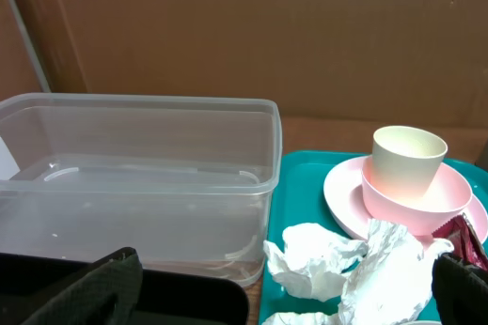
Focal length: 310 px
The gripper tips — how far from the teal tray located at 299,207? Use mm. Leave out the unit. 277
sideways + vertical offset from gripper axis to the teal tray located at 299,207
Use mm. right: 13 / down: 145
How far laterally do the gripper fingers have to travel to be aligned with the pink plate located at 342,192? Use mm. right: 68
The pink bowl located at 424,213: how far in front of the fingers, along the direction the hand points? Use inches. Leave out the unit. 6.8
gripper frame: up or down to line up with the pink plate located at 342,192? down
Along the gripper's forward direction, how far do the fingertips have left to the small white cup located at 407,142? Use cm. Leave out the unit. 25.5
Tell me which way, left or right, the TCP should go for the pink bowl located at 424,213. right
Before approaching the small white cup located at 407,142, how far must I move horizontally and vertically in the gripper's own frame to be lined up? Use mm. right: 138 / down: 68
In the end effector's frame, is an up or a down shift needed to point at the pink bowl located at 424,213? down
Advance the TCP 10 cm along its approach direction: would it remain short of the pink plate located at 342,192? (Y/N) Y.
